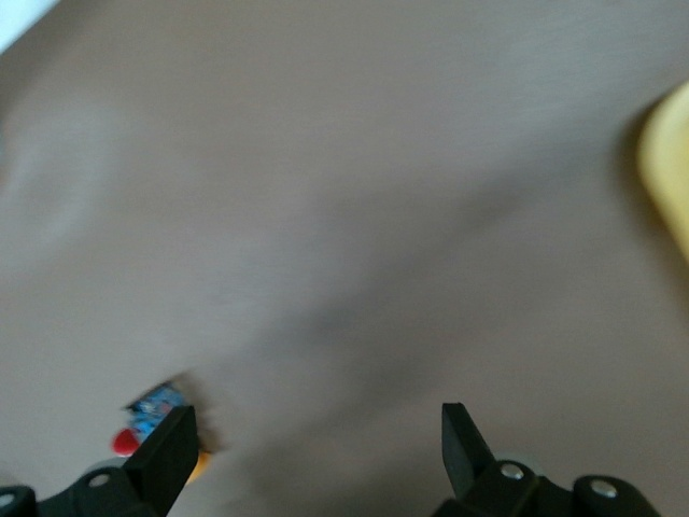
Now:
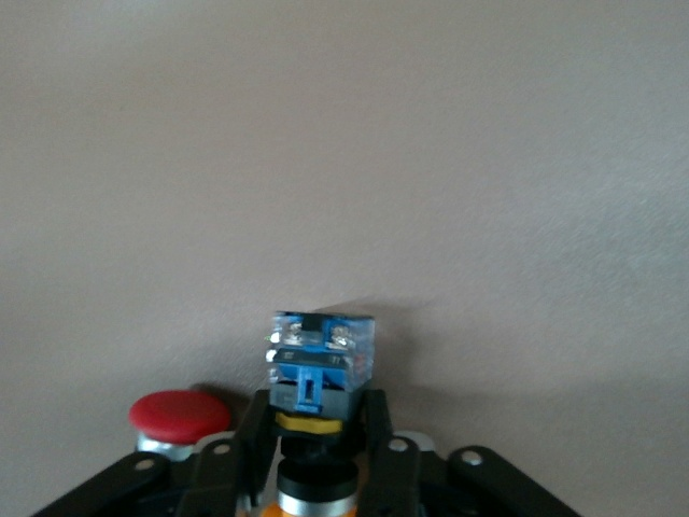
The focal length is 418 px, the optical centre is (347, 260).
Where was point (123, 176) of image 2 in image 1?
[55, 329]
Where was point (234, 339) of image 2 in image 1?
[143, 396]
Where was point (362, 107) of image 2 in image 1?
[147, 275]
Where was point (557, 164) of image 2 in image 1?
[238, 290]
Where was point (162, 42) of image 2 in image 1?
[35, 254]
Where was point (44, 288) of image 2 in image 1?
[48, 392]
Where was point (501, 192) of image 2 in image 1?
[221, 307]
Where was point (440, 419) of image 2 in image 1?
[237, 409]
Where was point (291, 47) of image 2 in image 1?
[101, 248]
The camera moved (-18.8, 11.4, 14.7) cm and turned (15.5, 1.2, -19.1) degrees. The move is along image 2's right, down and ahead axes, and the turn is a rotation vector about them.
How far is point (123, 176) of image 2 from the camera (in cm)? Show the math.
Same point in image 1: (55, 329)
Lens distortion: small
With the camera's turn undone = (55, 329) rotated by (-15.5, -1.2, 19.1) degrees = (0, 341)
Parallax in y = 341 − 176 = 165 px
Pixels from centre = 341 − 260 = 81 px
Depth = (focal length × move down − pixels from centre × move ahead) / parallax = (418 × 11.4 − 81 × 14.7) / 165 = (4765.2 − 1190.7) / 165 = 3574.5 / 165 = 21.7 cm
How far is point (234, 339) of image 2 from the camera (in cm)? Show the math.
Same point in image 1: (143, 396)
Lens distortion: small
With the camera's turn undone = (143, 396) rotated by (-15.5, -1.2, 19.1) degrees = (51, 446)
Parallax in x = 51 − 234 = -183 px
Pixels from centre = 51 − 347 = -296 px
Depth = (focal length × move right − pixels from centre × move ahead) / parallax = (418 × (-18.8) − (-296) × 14.7) / (-183) = (-7858.4 − (-4351.2)) / (-183) = -3507.2 / (-183) = 19.2 cm
